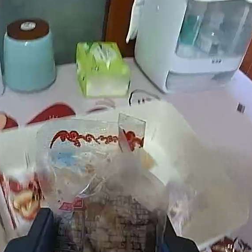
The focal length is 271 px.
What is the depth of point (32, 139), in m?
0.388
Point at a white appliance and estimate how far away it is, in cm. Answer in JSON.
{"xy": [195, 25], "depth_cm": 48.4}
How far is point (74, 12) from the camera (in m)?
0.585
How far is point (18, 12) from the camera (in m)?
0.527
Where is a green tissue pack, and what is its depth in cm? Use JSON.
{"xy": [101, 67], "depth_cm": 52.5}
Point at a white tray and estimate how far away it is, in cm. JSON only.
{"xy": [204, 183], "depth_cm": 38.9}
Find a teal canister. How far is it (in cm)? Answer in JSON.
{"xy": [29, 56], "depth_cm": 48.9}
